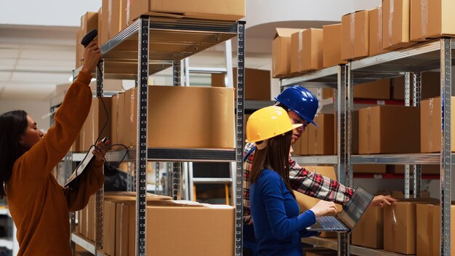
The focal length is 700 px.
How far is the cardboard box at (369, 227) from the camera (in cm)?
438.3
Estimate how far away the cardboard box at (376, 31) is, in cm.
424.6
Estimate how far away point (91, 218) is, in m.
4.73
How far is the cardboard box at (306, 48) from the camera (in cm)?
512.1
